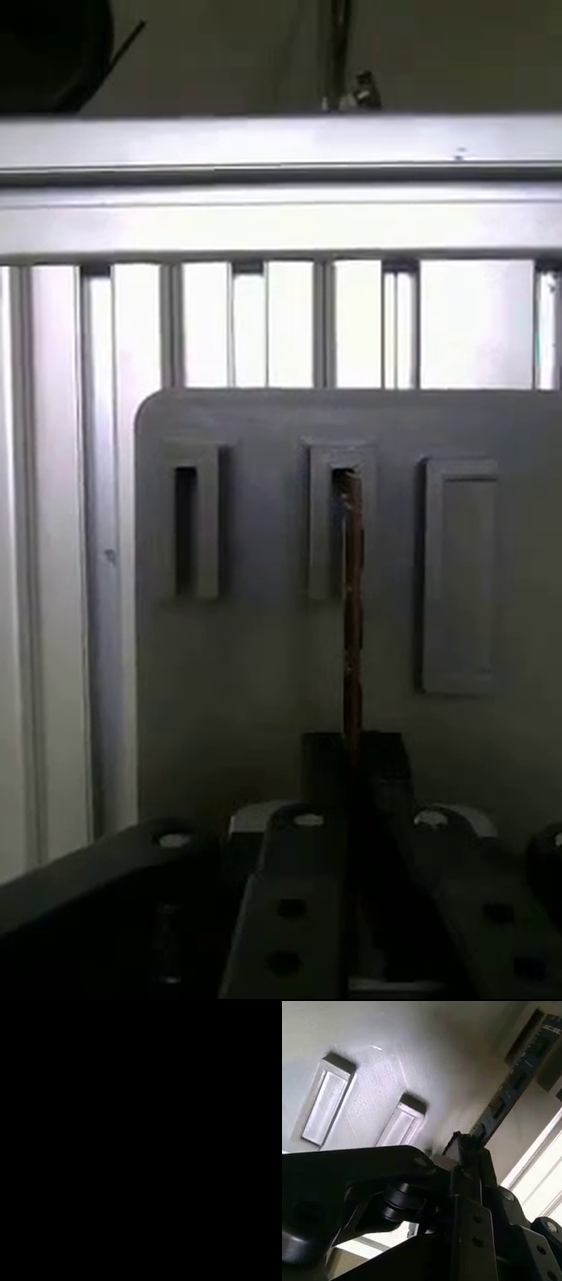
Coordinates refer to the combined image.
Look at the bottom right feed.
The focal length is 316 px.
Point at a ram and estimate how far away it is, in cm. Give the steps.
Pixel: (518, 1069)
Edges: (481, 1141), (556, 1015)
Apparent span = √((556 − 481)² + (1141 − 1015)²) = 147 px
Physical span ≈ 6.5 cm
Distance = focal length × physical span / apparent span = 316 × 6.5 / 147 = 14.0 cm
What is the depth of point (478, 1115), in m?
0.200
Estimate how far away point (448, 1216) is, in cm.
9.4
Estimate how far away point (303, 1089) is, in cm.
18.8
